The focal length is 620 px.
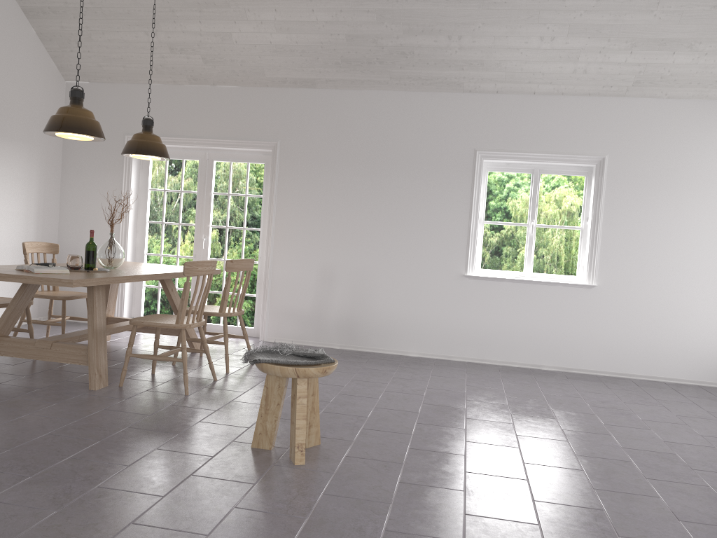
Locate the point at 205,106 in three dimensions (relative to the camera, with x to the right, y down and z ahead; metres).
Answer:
(-1.62, -1.71, 6.56)

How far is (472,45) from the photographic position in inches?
222

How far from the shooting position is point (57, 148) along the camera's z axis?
6.79m

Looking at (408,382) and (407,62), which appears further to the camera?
(407,62)

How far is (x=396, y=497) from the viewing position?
8.87 ft

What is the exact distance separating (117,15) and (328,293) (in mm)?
3384

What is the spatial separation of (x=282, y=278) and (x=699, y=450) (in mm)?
4064

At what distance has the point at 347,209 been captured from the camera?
633 cm

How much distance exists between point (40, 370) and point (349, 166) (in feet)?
11.0

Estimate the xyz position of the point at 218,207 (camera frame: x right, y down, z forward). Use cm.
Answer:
(-154, -68, 680)

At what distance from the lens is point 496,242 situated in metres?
6.28

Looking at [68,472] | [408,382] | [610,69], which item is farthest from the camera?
[610,69]

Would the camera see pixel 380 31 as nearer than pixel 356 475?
No

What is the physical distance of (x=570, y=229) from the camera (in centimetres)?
616

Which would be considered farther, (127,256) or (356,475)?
(127,256)

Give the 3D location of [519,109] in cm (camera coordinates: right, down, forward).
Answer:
(156, -154, 601)

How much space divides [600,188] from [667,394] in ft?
6.46

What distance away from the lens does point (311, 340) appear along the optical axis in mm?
6432

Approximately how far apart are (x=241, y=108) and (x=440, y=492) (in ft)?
15.9

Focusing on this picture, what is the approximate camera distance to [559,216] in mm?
6171

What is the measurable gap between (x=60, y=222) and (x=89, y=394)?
356cm

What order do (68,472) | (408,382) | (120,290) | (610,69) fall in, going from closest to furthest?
1. (68,472)
2. (408,382)
3. (610,69)
4. (120,290)

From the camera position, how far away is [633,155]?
19.2ft
